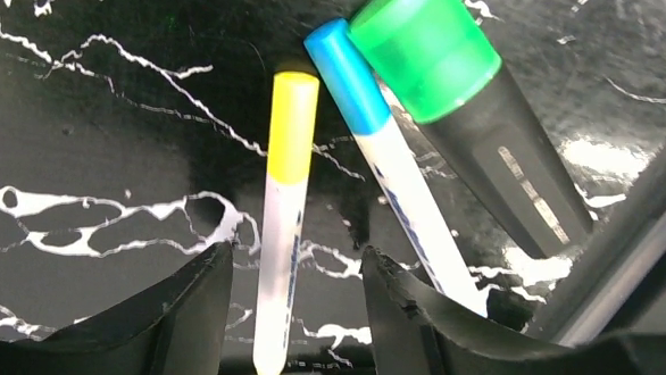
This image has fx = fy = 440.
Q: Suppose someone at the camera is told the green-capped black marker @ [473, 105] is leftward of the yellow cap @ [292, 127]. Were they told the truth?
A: No
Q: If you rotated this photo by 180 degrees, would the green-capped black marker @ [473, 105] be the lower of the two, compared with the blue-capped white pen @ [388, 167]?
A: Yes
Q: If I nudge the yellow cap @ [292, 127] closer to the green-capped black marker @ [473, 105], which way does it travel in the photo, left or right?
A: Right
